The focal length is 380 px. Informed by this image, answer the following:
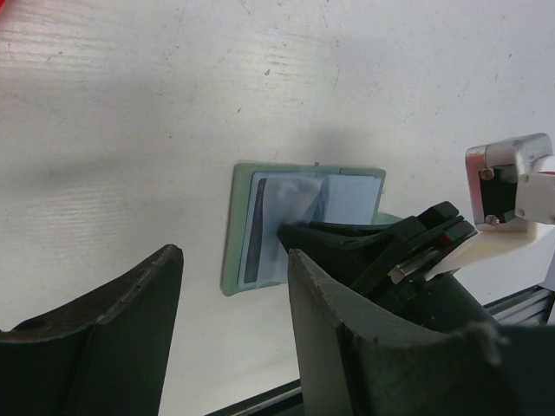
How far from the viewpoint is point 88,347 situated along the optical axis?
0.203 feet

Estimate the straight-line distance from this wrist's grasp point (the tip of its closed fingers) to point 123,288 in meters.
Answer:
0.058

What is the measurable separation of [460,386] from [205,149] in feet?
0.763

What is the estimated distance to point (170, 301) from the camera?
0.127 meters

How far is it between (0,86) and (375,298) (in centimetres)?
23.3

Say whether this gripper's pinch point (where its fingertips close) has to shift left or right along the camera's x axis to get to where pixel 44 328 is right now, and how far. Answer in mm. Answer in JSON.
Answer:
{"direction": "left", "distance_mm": 26}

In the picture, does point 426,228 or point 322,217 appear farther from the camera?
point 322,217

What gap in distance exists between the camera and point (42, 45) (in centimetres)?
18.2

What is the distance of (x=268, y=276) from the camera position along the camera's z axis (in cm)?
31.4

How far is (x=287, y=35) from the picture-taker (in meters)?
0.264

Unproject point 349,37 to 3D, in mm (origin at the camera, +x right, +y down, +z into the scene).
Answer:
(54, -131, 295)

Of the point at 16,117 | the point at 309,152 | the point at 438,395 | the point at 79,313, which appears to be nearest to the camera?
the point at 438,395

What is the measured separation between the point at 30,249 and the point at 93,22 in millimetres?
132

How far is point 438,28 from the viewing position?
35.1 centimetres

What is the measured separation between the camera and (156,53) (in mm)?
216

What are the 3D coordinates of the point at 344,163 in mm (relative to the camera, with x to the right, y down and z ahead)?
(57, -39, 332)

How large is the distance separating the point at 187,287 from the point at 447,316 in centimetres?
17.2

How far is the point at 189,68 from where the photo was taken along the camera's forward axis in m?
0.230

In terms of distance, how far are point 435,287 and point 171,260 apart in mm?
156

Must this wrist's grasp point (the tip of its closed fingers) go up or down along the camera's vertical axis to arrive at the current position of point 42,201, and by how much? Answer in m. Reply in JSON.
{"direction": "up", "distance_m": 0.023}

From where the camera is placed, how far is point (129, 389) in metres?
0.084

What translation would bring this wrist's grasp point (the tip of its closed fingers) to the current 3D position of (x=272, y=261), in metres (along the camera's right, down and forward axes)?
(0.013, 0.025, 0.163)

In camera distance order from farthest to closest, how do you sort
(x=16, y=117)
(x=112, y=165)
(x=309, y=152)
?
(x=309, y=152)
(x=112, y=165)
(x=16, y=117)

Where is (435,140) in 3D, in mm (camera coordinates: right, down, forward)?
(161, -69, 399)

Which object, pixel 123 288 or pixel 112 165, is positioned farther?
pixel 112 165

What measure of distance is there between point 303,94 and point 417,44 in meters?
0.132
